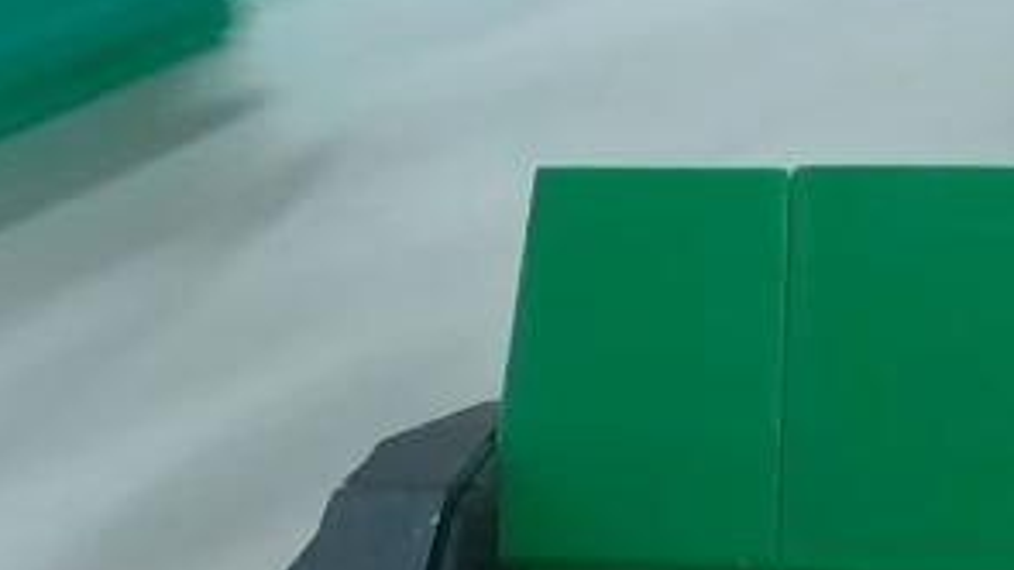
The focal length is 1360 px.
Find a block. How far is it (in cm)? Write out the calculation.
Pixel: (641, 424)
Opposite edges: (503, 432), (778, 436)
Apparent size = √((778 − 503)² + (436 − 432)²) = 275 px
Actual size ≈ 1.9 cm
Distance from the camera = focal length × actual size ÷ apparent size = 1360 × 1.9 ÷ 275 = 9.4 cm
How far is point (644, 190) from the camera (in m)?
0.101
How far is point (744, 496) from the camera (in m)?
0.088
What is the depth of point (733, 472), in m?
0.089
